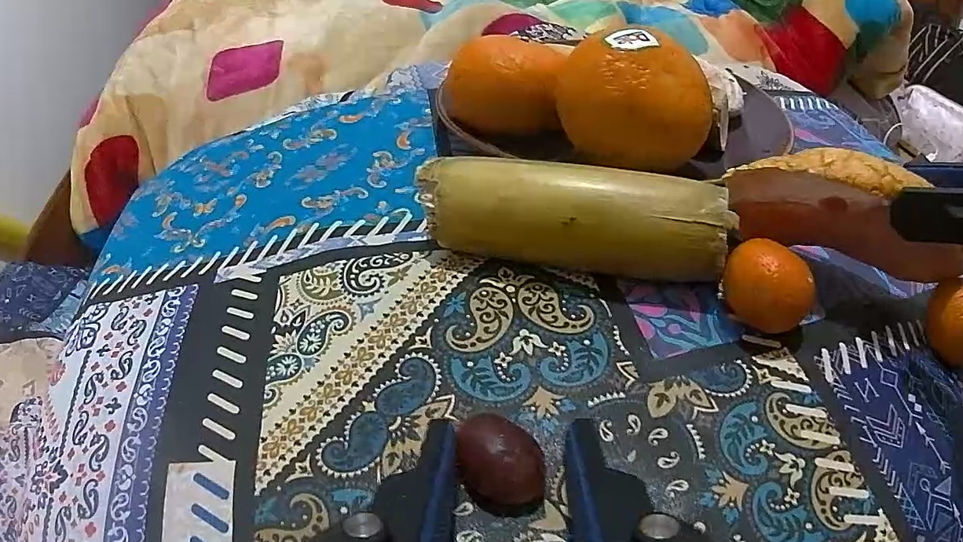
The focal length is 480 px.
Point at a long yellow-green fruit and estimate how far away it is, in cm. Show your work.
Location: (531, 211)
Opposite edges: (568, 268), (581, 165)
Size in the image = sqrt((581 - 568)**2 + (268 - 165)**2) = 104 px
Physical size ~ 3.6 cm
Distance = focal length * physical size / size in the image = 480 * 3.6 / 104 = 16.6 cm
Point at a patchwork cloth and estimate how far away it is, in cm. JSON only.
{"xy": [238, 49], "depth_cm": 43.3}
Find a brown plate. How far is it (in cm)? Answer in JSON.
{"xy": [762, 130], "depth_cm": 22.7}
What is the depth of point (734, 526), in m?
0.108
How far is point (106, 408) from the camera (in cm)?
12.9
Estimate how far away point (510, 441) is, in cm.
11.6
